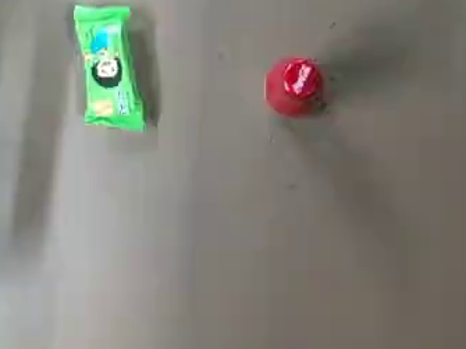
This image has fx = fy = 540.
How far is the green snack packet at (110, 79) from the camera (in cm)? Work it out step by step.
Actual size ≈ 11.7 cm
Edge pixels: (102, 7), (116, 127)
Apparent size = √((116 - 102)² + (127 - 7)²) = 121 px
Depth = focal length × actual size / apparent size = 540 × 11.7 / 121 = 52.2 cm
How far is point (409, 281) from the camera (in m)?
0.577
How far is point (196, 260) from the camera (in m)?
0.585
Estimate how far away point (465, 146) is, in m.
0.558
